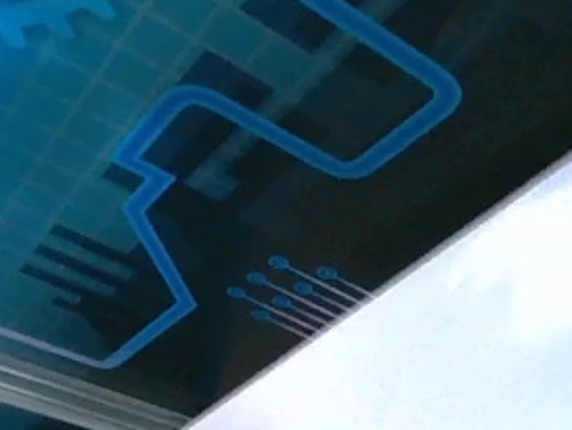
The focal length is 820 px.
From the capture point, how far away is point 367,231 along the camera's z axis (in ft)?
2.16

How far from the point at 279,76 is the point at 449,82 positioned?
0.356 ft

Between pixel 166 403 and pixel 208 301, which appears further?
pixel 166 403

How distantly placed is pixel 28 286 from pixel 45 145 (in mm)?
228

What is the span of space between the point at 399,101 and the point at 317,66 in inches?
2.31

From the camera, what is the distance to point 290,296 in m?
0.76

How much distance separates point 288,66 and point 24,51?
0.17m

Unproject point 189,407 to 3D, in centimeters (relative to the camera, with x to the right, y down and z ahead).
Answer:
(-11.9, 24.0, 101.6)

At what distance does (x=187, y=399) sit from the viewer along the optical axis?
1.00 meters

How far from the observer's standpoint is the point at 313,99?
1.807 feet

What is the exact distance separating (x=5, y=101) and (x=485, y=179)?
34.6 centimetres

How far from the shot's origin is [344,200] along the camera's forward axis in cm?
63.0

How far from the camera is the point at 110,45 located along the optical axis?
0.54 m

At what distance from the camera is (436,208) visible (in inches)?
24.45

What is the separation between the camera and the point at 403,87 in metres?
0.53

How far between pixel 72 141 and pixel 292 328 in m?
0.30

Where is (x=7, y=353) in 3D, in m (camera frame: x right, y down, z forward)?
(-0.319, 0.160, 0.954)

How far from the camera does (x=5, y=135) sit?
2.077ft

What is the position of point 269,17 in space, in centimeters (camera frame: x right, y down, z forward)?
(-0.9, -11.7, 50.2)
